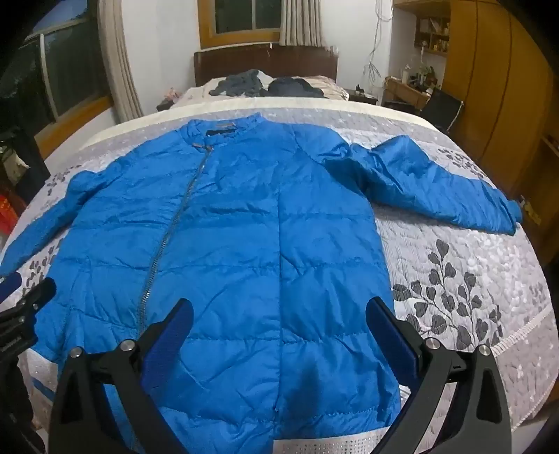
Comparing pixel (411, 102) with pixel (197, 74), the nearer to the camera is pixel (411, 102).
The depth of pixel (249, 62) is 198.6 cm.
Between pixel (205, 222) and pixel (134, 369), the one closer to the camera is pixel (134, 369).
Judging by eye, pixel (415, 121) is 55.0 cm from the camera.
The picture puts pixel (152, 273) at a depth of 17.9 cm.
